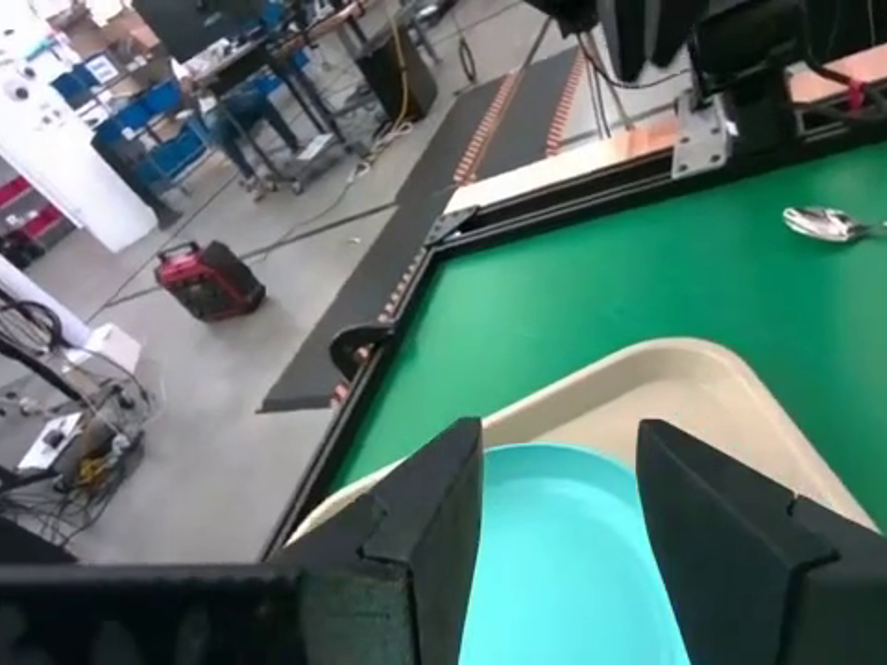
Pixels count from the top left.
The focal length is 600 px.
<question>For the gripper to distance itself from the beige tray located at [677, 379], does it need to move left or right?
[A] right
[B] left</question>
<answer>B</answer>
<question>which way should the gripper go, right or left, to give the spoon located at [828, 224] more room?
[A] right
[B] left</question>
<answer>B</answer>
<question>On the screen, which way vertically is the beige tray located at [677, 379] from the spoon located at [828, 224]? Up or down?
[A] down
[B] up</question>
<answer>A</answer>
